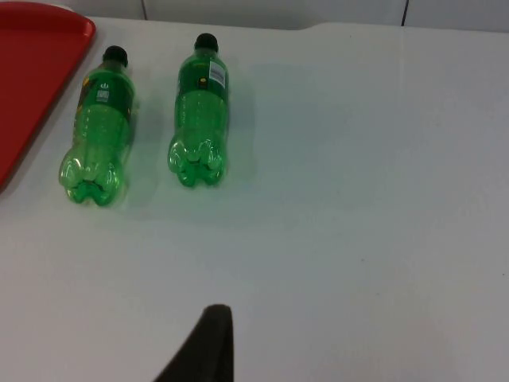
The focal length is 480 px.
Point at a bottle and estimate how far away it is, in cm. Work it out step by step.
Location: (91, 169)
Opposite edges: (75, 120), (130, 130)
Apparent size = sqrt((130 - 75)^2 + (130 - 120)^2) = 56 px
Actual size: about 5.8 cm
Depth = focal length * actual size / apparent size = 480 * 5.8 / 56 = 49.7 cm
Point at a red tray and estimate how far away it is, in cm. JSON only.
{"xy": [44, 39], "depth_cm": 71.4}
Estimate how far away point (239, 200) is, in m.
0.507
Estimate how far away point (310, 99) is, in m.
0.614
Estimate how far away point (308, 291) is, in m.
0.435
